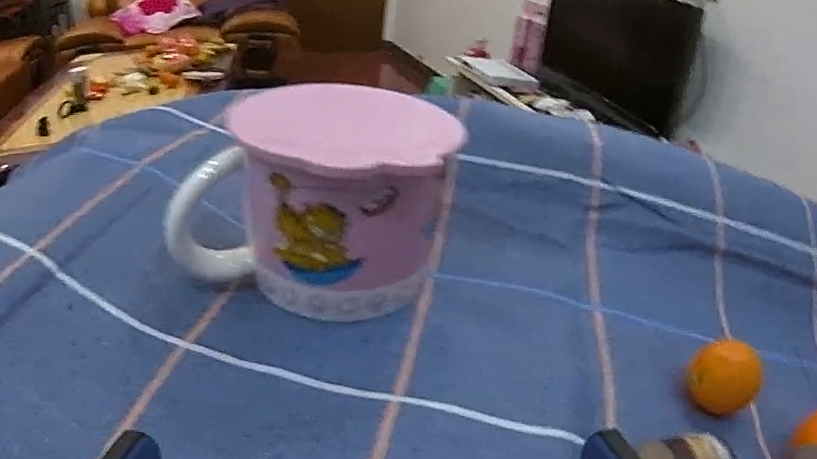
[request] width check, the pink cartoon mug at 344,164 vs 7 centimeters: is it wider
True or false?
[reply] True.
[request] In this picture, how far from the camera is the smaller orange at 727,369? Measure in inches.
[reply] About 7.3 inches.
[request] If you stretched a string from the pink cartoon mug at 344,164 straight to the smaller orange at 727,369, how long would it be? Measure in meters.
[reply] About 0.186 meters.
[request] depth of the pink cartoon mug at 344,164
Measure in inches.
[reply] About 7.0 inches.
